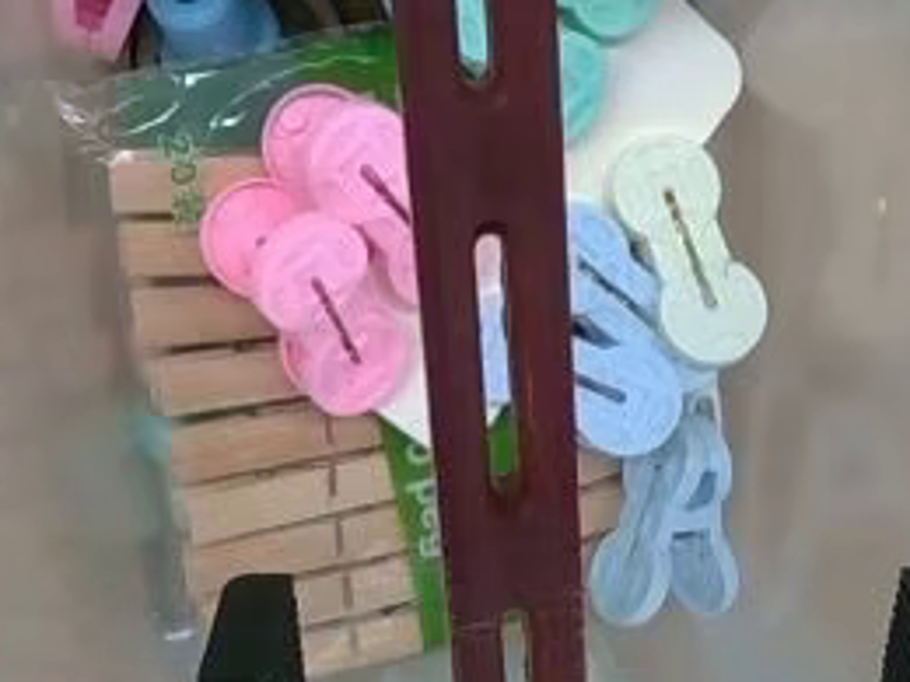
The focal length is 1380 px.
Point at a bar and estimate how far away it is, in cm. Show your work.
Location: (481, 162)
Edges: (420, 274), (563, 265)
Span in the image = √((563 - 420)² + (274 - 265)²) = 143 px
Actual span ≈ 1.7 cm
Depth = focal length · actual span / span in the image = 1380 · 1.7 / 143 = 16.4 cm
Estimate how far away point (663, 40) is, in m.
0.309
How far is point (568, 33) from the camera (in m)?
0.293
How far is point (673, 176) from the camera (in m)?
0.311
